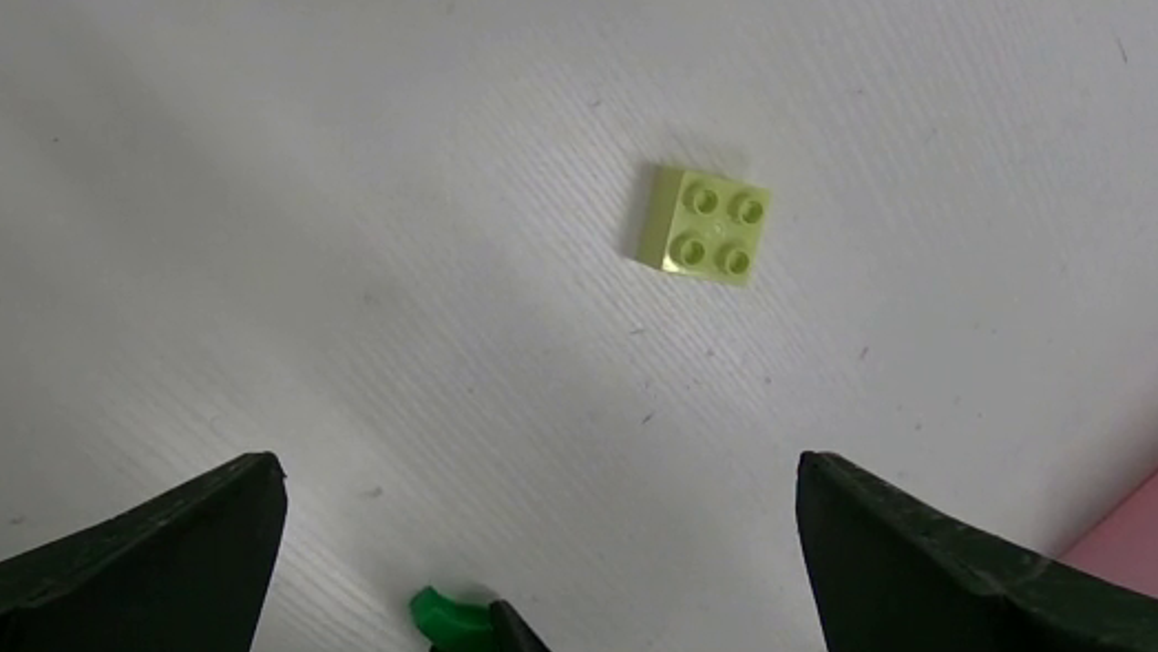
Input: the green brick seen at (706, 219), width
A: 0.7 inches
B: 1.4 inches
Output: B
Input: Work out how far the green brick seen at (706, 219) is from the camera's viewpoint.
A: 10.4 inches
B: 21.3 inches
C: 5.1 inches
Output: A
